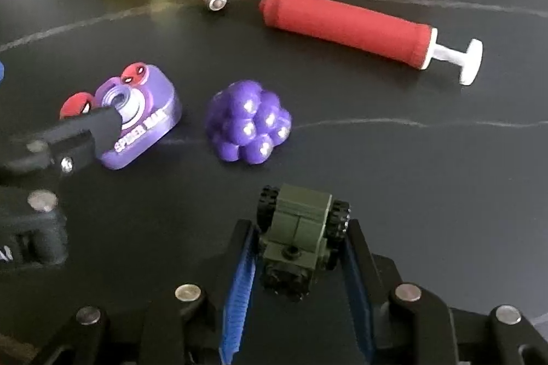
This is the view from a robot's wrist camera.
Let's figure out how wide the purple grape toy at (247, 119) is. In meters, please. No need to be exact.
0.04 meters
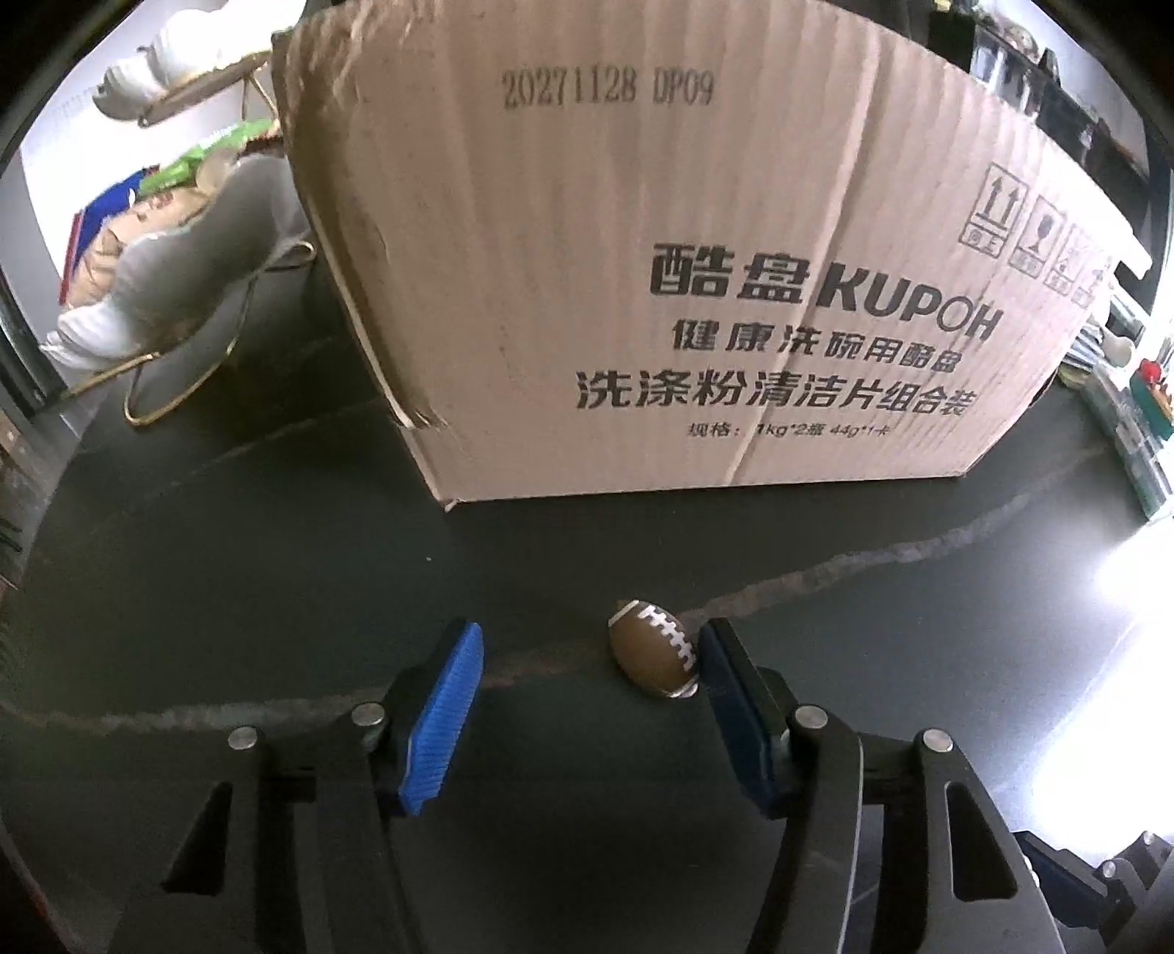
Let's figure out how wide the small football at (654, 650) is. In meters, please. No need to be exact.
0.02 meters
